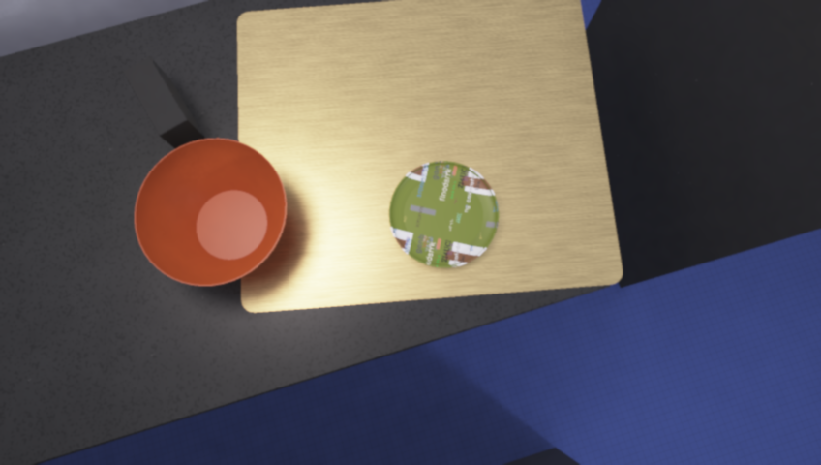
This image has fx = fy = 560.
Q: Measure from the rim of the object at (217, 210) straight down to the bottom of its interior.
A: approx. 8.0 cm
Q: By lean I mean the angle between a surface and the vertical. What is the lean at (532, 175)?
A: approx. 90°
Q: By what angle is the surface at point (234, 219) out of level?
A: approx. 0°
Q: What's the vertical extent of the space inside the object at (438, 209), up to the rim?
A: approx. 0.9 cm
